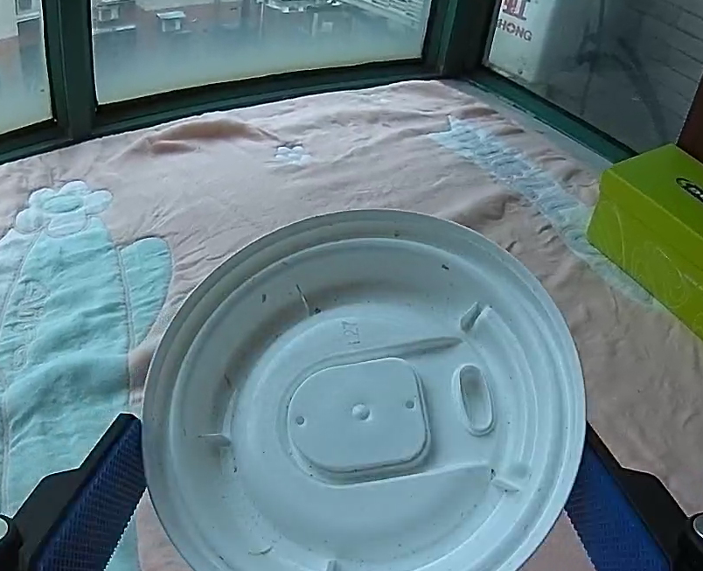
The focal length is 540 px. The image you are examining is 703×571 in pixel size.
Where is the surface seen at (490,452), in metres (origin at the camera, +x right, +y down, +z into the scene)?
(0.028, 0.034, 0.103)

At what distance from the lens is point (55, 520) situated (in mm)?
73

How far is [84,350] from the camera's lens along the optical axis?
0.346 metres

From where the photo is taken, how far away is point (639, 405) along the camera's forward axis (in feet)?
1.189

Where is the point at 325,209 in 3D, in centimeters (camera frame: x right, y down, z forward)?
(-2.5, -7.2, 51.0)

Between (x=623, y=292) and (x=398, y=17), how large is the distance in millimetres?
590

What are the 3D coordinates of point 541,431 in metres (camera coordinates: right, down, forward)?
(0.038, 0.029, 0.100)

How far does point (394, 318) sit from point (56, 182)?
50.7 centimetres

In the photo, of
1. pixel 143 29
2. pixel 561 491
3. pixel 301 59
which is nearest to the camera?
pixel 561 491

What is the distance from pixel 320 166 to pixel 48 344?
1.122 ft

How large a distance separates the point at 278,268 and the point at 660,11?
1.322m

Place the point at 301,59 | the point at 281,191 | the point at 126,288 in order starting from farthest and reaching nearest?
the point at 301,59
the point at 281,191
the point at 126,288

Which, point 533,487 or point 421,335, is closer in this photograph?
point 533,487

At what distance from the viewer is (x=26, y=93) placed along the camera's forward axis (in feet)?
1.737

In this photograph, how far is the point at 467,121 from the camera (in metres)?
0.725

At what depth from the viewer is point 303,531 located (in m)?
0.099

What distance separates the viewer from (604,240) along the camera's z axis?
1.659 feet

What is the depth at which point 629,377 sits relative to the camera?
384 millimetres

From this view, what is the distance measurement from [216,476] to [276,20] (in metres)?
0.714

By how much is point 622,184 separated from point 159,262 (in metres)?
0.427

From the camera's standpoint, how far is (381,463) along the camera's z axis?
4.07 inches

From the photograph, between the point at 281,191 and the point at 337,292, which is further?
the point at 281,191

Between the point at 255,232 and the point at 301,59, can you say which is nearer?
the point at 255,232
